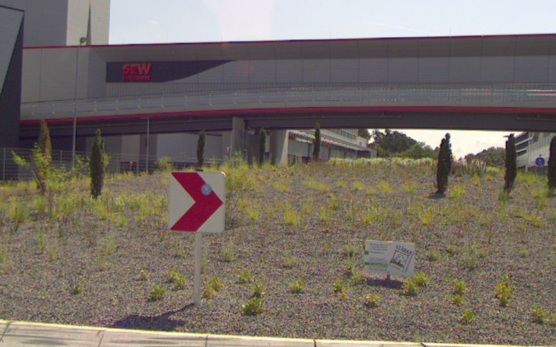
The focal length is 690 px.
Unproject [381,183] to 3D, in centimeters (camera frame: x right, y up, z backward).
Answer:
(209, -21, -1446)

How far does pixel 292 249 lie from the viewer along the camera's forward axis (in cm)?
819

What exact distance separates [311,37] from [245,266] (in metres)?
55.9

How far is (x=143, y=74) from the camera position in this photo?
66.7 metres

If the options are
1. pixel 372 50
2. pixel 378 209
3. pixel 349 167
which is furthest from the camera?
pixel 372 50

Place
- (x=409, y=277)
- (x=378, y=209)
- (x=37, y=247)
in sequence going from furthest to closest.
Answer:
1. (x=378, y=209)
2. (x=37, y=247)
3. (x=409, y=277)

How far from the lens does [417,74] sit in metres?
60.5

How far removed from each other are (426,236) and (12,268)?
5.11 metres

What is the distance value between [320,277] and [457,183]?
28.6 ft

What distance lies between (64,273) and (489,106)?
151 ft

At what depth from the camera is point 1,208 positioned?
1097 centimetres

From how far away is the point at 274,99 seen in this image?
167 ft

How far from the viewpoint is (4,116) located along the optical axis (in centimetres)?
5422

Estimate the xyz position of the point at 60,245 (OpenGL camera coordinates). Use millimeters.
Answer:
(-2650, -849, -8099)

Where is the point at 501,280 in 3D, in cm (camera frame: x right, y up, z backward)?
(214, -100, -695)

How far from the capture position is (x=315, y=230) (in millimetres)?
9139

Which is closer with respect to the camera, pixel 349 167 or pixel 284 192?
pixel 284 192

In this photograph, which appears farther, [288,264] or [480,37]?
[480,37]

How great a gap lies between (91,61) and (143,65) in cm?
557

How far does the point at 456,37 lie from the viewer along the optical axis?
58.8 metres

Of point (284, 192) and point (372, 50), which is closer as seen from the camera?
point (284, 192)

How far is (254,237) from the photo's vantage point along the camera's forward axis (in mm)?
8605

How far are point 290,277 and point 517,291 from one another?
2.21m
